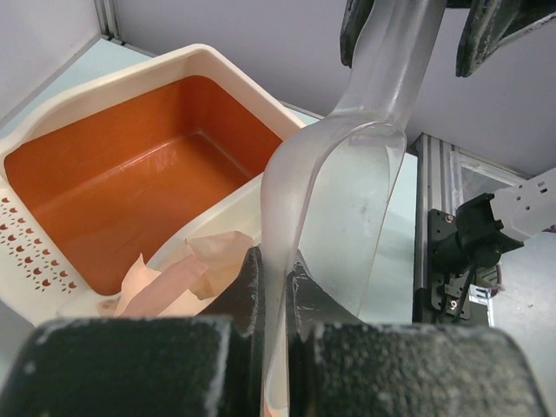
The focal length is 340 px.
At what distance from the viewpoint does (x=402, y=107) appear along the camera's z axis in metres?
0.12

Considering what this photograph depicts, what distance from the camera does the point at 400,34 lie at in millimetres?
119

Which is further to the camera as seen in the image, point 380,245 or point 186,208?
point 380,245

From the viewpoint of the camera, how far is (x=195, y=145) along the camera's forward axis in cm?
58.8

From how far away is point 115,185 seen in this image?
515mm

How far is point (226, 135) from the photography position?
574 mm

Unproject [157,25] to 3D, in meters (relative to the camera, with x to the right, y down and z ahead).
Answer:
(-0.264, -0.397, 0.720)

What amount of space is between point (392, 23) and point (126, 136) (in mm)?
479

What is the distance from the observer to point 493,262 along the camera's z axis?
0.49 m

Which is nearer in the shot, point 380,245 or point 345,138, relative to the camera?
point 345,138

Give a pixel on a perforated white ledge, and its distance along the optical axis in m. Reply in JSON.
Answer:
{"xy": [35, 253], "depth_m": 0.341}

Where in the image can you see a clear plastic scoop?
[347, 200]

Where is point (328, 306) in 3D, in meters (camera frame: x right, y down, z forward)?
(0.012, 0.024, 0.087)

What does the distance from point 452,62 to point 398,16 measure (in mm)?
611

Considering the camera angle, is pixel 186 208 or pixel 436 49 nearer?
pixel 186 208

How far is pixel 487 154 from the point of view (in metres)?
0.76

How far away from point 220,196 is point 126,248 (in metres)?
0.16

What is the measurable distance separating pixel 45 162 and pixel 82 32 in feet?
1.30

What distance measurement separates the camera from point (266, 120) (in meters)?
0.49
